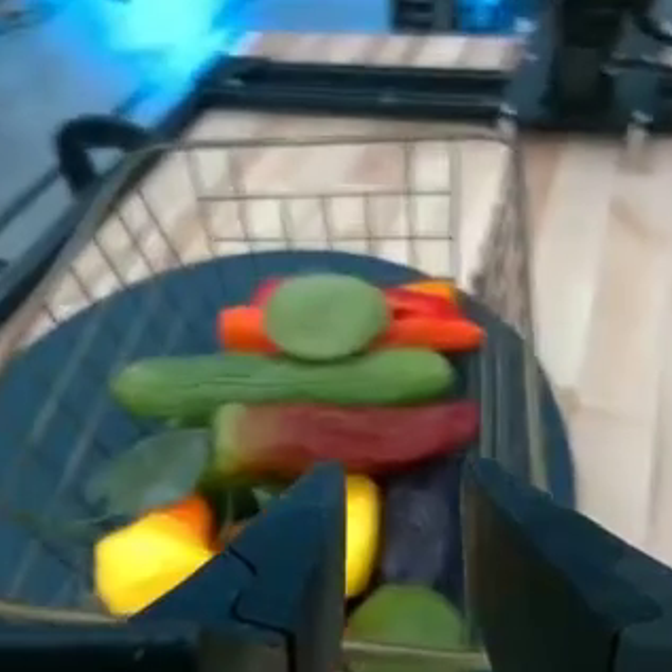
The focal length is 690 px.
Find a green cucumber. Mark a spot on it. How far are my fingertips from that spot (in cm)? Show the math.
Where the fingertips would meet: at (400, 491), depth ≈ 11.0 cm
Green cucumber: at (278, 380), depth ≈ 33.5 cm
Forward = object depth − fingertip depth = 33.5 − 11.0 = 22.5 cm
Right of the fingertips ≈ -3.9 cm
Down from the fingertips ≈ -1.5 cm
Straight-line distance = √(forward² + right² + down²) = √(22.5² + (-3.9)² + (-1.5)²) = 22.9 cm
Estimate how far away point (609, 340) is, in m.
0.426
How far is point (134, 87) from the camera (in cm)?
285.3
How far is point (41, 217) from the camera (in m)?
2.220
